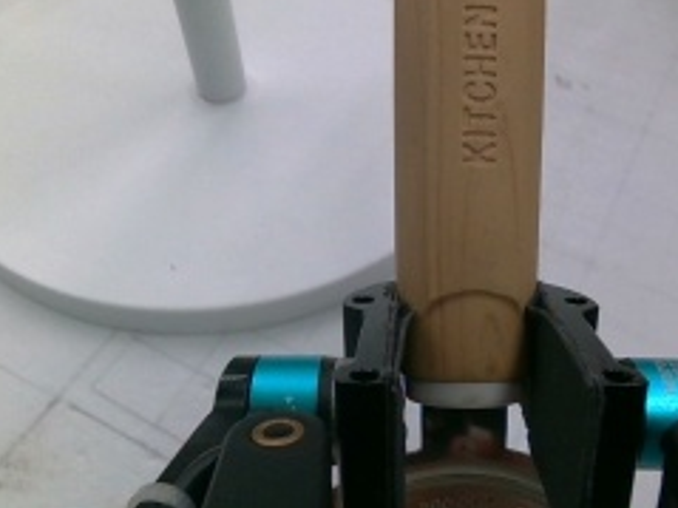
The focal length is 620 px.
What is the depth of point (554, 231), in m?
0.223
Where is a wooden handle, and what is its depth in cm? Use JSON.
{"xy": [469, 7], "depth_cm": 8.1}
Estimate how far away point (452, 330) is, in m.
0.084
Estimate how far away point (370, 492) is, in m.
0.077
